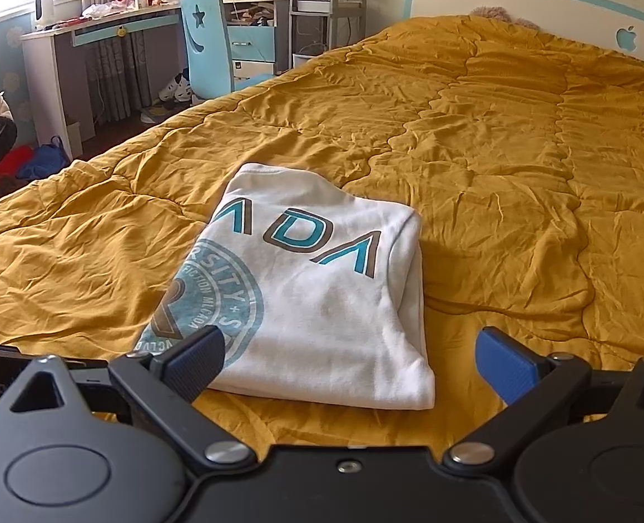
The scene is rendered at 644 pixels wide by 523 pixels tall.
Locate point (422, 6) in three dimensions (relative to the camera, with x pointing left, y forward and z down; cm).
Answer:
(-45.5, 163.0, -118.9)

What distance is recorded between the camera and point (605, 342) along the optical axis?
0.36 meters

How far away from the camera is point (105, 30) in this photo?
159.7 cm

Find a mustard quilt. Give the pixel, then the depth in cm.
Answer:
(543, 188), 59.4 cm

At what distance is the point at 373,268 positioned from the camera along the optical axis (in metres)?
0.41

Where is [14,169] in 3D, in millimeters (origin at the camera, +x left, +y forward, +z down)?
(1652, 1720, -452)

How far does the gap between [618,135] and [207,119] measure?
1109 mm

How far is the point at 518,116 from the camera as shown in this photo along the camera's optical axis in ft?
3.17

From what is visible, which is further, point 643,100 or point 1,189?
point 1,189

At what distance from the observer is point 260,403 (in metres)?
0.31

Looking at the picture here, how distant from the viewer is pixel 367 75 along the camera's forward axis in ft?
3.73

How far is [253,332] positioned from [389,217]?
0.23 metres

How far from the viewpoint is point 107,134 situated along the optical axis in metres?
2.27

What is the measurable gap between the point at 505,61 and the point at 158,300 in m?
1.38

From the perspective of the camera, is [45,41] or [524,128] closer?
[524,128]

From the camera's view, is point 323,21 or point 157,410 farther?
point 323,21

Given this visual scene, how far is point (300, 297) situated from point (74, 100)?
7.922 ft

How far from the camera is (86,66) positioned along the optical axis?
2044mm
